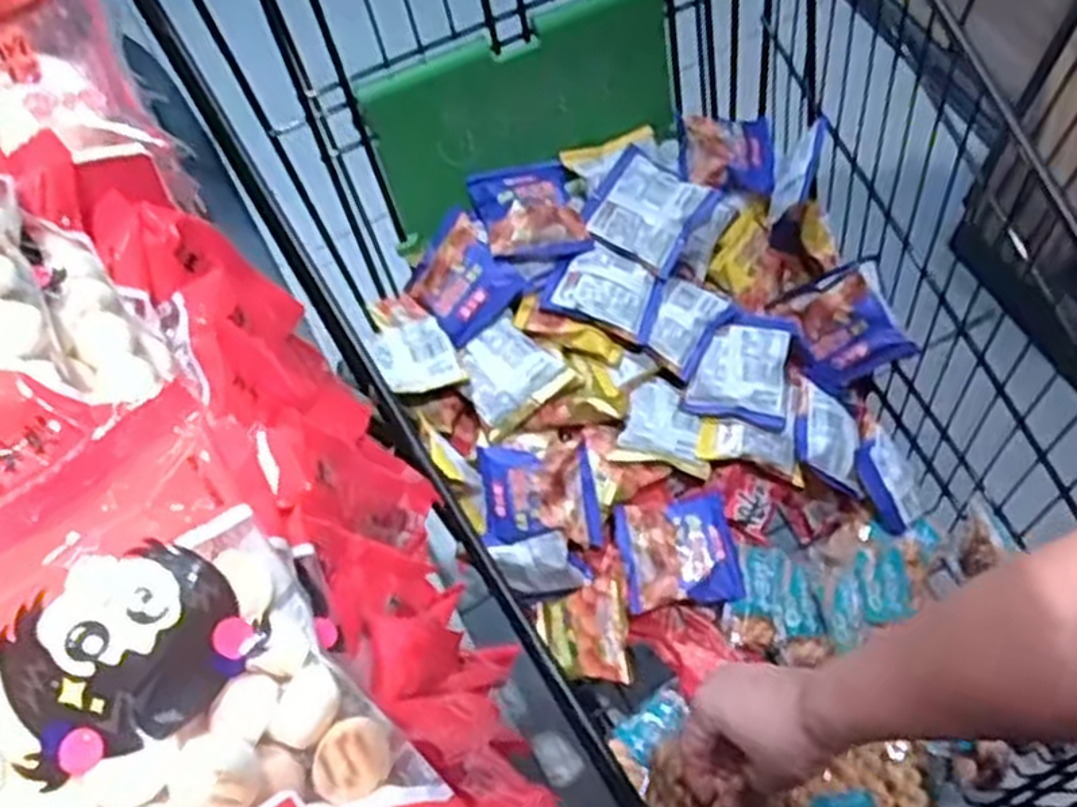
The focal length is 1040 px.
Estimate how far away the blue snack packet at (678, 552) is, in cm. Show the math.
Edges: (623, 563), (735, 542)
Physical span ≈ 8.9 cm
Span in the image = √((735 − 623)² + (563 − 542)²) = 114 px
Distance = focal length × physical span ÷ span in the image = 1040 × 8.9 ÷ 114 = 81.2 cm
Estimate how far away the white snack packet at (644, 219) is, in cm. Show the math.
Edges: (597, 186), (688, 241)
Physical span ≈ 8.5 cm
Span in the image = √((688 − 597)² + (241 − 186)²) = 106 px
Distance = focal length × physical span ÷ span in the image = 1040 × 8.5 ÷ 106 = 83.4 cm
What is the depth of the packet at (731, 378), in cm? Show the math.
Edges: (755, 314), (732, 418)
Physical span ≈ 8.5 cm
Span in the image = √((755 − 732)² + (418 − 314)²) = 107 px
Distance = focal length × physical span ÷ span in the image = 1040 × 8.5 ÷ 107 = 82.6 cm
